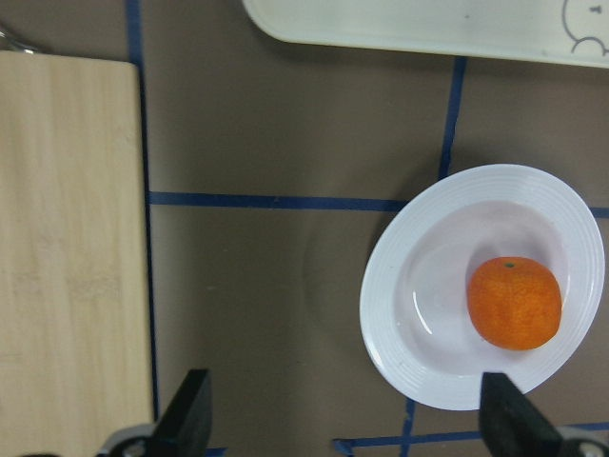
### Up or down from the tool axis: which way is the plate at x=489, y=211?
up

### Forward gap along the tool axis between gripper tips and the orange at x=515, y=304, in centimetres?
18 cm

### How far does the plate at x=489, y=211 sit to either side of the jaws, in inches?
right by 5 in

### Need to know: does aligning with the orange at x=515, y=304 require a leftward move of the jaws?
no

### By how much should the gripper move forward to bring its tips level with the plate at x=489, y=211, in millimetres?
210 mm

